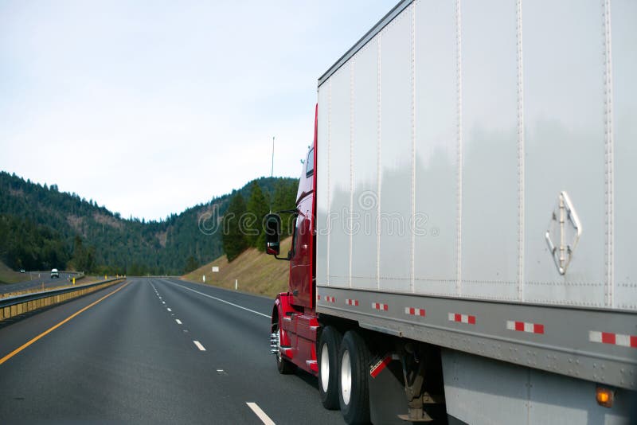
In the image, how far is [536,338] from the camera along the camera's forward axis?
428cm

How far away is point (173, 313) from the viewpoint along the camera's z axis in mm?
29688

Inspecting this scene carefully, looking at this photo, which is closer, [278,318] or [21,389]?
[21,389]

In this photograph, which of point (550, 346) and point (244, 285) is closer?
point (550, 346)

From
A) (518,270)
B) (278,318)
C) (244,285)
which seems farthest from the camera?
(244,285)

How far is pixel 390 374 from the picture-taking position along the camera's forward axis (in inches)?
291

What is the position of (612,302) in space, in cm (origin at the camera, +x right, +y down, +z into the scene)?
(160, 49, 363)

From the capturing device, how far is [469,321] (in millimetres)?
5152

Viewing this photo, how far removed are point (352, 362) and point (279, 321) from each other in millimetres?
4571

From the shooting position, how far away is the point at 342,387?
27.2ft

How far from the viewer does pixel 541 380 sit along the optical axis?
4.41 meters

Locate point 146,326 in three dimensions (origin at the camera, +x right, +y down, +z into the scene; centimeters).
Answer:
(-566, 375, 2198)

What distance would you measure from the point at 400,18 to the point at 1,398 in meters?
7.28

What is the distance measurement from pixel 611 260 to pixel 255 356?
38.8 ft

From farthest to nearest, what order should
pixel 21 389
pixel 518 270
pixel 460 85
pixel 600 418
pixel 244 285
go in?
pixel 244 285, pixel 21 389, pixel 460 85, pixel 518 270, pixel 600 418

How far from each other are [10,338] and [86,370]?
639 cm

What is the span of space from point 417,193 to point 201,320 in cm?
2030

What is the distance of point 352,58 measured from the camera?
853 centimetres

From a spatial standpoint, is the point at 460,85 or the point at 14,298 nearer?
the point at 460,85

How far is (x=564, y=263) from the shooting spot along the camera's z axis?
4.05 m

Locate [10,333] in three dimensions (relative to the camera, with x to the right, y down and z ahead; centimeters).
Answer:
(-849, 335, 1847)

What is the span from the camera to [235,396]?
32.2 feet

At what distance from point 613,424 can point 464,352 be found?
181 centimetres
